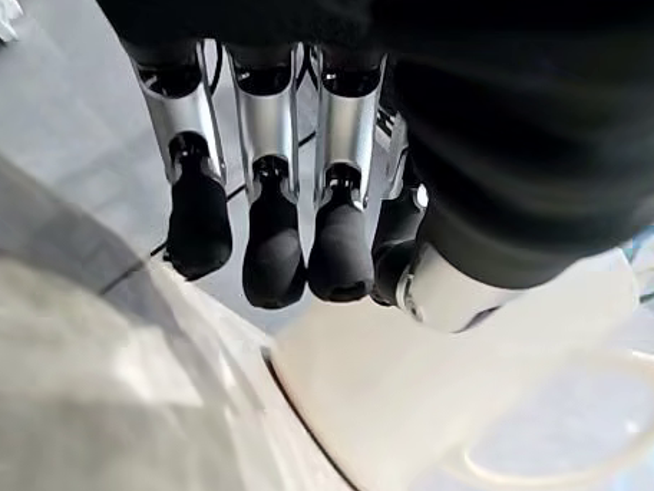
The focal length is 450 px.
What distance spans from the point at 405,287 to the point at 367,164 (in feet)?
0.147

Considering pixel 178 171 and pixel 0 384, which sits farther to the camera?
pixel 178 171

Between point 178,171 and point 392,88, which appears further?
point 178,171

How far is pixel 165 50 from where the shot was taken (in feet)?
0.356

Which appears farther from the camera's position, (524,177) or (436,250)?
(436,250)

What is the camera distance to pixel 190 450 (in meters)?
0.103

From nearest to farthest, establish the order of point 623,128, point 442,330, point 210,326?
point 623,128, point 442,330, point 210,326

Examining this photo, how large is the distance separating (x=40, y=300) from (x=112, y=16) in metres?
0.054

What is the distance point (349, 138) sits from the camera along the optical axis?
0.132 m

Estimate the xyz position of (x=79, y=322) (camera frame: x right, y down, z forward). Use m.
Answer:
(-0.052, 0.016, 0.094)

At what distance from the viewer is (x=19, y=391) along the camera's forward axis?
0.071 metres

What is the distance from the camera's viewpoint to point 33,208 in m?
0.092

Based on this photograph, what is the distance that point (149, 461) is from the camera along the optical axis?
88mm

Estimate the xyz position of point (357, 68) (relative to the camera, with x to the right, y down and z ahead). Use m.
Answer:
(0.008, -0.045, 0.114)

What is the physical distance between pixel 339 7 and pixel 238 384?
0.124 m

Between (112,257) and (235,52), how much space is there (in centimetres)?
6.0

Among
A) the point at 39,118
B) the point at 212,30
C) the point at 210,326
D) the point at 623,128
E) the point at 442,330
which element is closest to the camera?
the point at 623,128

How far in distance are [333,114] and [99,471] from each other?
0.329ft

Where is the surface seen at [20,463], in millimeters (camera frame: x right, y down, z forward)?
(-43, 30, 62)

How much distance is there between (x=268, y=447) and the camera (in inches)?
5.70

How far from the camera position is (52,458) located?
0.068 metres

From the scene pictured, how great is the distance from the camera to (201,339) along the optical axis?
14.0 cm
